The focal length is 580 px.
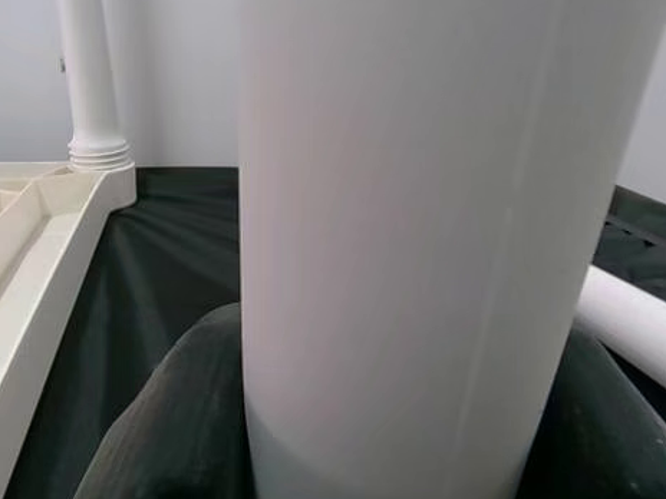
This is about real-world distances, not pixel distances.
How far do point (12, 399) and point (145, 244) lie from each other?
8.72 inches

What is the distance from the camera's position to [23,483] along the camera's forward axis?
204 mm

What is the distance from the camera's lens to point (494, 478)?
6.1cm

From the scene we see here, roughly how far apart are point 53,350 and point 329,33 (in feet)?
0.91

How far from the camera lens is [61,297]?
1.046ft

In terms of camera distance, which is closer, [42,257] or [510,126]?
[510,126]

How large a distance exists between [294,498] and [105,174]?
0.50m

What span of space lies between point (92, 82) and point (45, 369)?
0.34m

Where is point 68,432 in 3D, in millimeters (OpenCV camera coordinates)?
(-108, 74, 230)

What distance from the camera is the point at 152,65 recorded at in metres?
0.55

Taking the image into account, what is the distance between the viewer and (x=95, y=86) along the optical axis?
1.718ft

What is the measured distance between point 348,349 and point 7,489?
203 millimetres

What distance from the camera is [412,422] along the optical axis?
0.06 m

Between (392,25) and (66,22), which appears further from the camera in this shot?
(66,22)

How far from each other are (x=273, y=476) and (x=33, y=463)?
0.631 feet

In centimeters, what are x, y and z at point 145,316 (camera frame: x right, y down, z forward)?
(-10.8, 3.8, 32.9)

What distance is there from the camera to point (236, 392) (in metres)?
0.06

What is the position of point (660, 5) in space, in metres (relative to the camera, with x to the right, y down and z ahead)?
(0.031, -0.023, 0.056)

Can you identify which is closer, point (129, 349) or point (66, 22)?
point (129, 349)

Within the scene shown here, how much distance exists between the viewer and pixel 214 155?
23.43 inches

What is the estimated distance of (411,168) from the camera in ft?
0.18

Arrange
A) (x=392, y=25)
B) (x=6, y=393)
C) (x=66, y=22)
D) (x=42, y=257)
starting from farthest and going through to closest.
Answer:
(x=66, y=22) > (x=42, y=257) > (x=6, y=393) > (x=392, y=25)

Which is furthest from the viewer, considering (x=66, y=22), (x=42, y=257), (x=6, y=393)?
(x=66, y=22)
